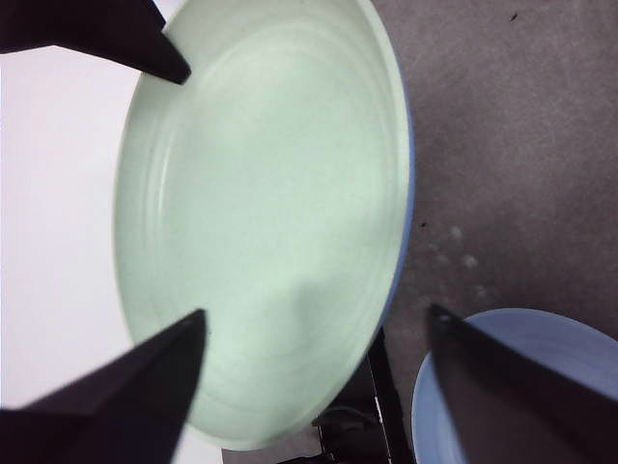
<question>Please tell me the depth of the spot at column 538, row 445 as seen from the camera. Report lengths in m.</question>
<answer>Close to 0.079 m.</answer>
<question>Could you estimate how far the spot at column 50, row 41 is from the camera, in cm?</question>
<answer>16.2 cm or so.</answer>
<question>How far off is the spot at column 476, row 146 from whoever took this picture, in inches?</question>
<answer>Roughly 12.9 in.</answer>
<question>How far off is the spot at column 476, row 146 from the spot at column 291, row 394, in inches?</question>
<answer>approx 9.8 in</answer>
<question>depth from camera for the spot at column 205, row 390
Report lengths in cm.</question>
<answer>Roughly 17.6 cm.</answer>
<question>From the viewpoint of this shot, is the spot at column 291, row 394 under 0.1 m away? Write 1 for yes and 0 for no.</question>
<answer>0</answer>
